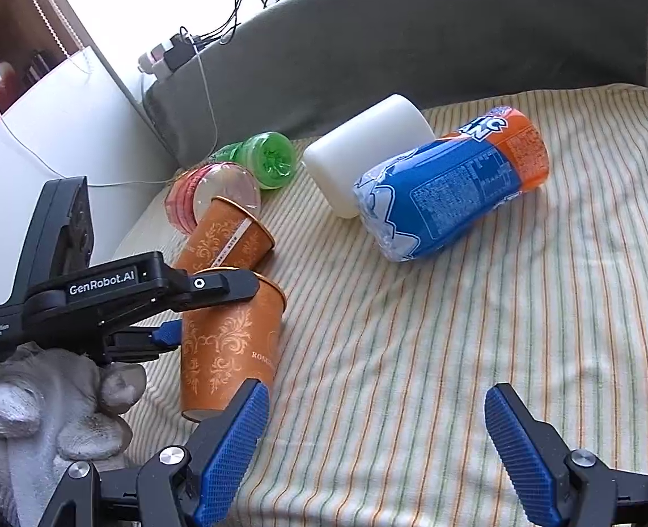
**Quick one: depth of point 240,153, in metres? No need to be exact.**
0.37 metres

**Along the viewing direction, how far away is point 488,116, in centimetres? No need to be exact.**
19 centimetres

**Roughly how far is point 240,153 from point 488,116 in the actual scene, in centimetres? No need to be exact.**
26 centimetres

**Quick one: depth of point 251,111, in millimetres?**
522 millimetres

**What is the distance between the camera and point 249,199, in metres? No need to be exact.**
0.35 metres

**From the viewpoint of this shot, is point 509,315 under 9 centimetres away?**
no

